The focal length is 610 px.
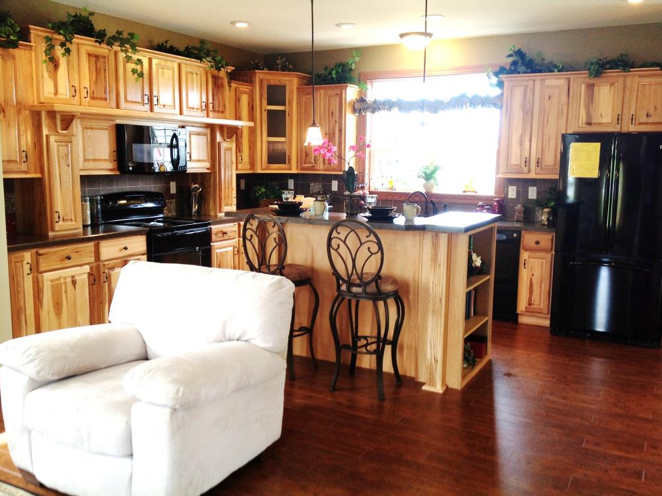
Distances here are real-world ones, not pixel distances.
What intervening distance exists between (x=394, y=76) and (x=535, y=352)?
3.21m

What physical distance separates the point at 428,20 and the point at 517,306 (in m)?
2.61

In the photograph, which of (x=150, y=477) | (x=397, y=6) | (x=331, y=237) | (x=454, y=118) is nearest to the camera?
(x=150, y=477)

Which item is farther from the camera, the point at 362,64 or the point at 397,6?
the point at 362,64

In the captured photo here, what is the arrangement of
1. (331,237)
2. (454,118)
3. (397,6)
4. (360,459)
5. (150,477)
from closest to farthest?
1. (150,477)
2. (360,459)
3. (331,237)
4. (397,6)
5. (454,118)

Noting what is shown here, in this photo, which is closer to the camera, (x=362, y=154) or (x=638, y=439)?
(x=638, y=439)

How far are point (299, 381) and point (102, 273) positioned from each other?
1.85 m

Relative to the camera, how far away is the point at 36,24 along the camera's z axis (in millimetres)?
4616

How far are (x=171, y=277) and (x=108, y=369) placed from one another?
20.4 inches

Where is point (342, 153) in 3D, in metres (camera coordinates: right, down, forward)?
(0.12, -1.00, 6.45)

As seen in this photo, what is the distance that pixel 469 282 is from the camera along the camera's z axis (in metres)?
3.95

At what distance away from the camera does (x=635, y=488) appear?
8.81ft

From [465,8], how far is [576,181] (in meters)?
1.65

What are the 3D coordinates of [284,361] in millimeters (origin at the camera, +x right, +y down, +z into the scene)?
(-218, 531, 2861)

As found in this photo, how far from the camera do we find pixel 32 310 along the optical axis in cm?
420

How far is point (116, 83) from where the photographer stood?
16.1 feet

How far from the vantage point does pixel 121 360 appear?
2902 mm

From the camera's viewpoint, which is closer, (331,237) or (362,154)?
(331,237)

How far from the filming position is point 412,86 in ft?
20.8

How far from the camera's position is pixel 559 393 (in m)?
3.79

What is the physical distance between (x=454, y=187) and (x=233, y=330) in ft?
13.0

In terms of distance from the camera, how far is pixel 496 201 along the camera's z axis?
5.86m

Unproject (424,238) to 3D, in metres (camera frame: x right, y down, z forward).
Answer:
(0.57, -0.06, 3.77)
